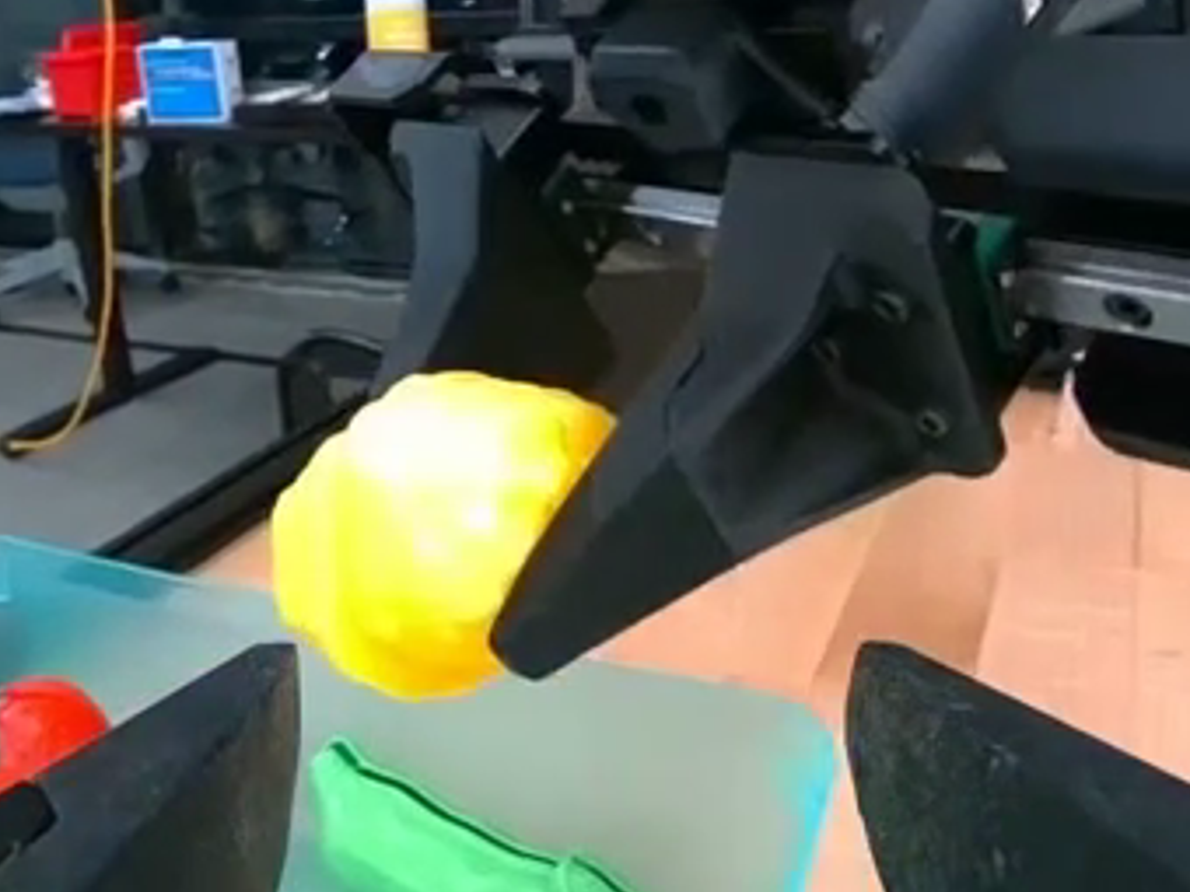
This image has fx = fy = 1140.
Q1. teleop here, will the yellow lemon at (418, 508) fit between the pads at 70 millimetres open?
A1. yep

